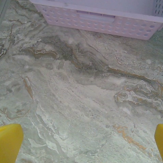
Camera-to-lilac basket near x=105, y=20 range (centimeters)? 24.6 cm.
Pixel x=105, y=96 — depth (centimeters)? 26.9 cm.
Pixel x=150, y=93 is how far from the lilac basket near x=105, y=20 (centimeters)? 16.9 cm.
